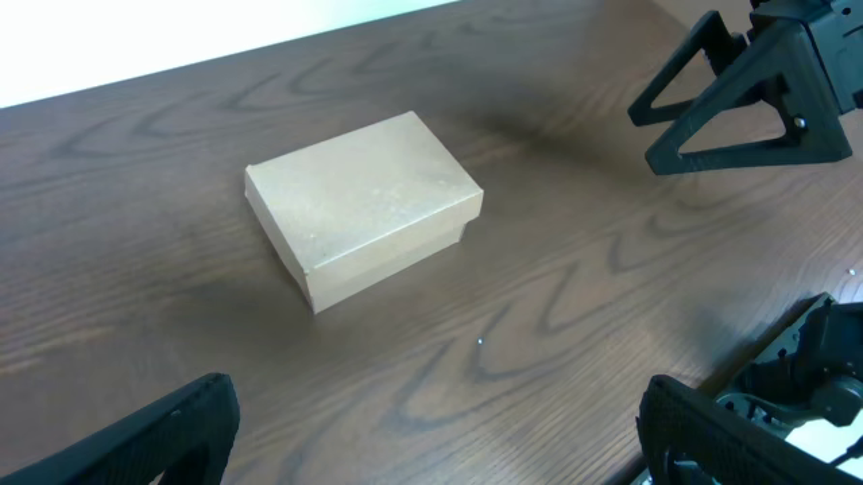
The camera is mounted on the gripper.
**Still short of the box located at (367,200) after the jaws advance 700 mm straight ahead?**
No

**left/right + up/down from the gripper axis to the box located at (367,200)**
Left 65 mm, down 77 mm

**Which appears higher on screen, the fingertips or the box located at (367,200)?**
The box located at (367,200)

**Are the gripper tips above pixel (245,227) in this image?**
No

